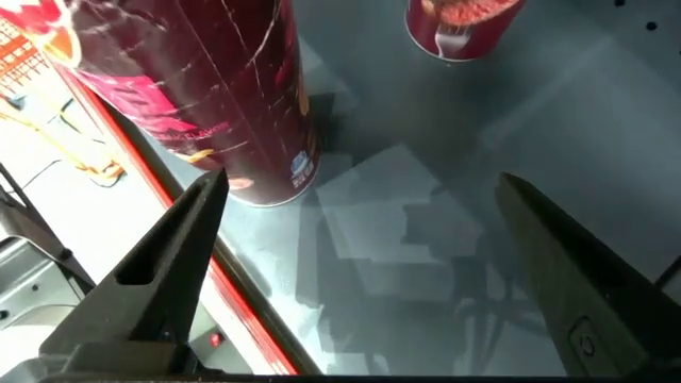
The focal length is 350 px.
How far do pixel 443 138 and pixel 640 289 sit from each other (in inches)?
6.35

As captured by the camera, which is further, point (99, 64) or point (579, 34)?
point (579, 34)

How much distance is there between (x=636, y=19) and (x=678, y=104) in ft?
0.22

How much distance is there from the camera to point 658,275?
8.13 inches

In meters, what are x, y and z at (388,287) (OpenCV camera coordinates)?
(0.029, 0.056, 0.201)

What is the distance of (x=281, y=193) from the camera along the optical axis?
0.637 ft

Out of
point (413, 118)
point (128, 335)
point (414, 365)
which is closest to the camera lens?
point (128, 335)

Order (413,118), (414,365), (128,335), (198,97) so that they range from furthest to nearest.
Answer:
(413,118)
(414,365)
(198,97)
(128,335)

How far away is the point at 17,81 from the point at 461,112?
1763 mm

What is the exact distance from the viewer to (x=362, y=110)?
233mm

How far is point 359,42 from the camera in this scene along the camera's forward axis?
24.9cm

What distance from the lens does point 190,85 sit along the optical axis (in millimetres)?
86

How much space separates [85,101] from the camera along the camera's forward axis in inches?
9.21

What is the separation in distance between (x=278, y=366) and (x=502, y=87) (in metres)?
0.23

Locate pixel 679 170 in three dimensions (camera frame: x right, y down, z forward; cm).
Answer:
(22.1, -1.4, 22.4)

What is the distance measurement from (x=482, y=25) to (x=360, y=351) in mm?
201

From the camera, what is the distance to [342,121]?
0.755 feet

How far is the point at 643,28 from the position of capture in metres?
0.24

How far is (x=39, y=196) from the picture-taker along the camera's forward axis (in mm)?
1250

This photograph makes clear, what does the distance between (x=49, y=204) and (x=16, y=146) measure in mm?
278

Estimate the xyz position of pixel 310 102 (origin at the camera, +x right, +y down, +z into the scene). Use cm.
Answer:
(-2.0, -6.0, 23.5)

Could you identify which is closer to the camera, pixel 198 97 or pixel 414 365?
pixel 198 97

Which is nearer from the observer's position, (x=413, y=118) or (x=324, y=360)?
(x=324, y=360)
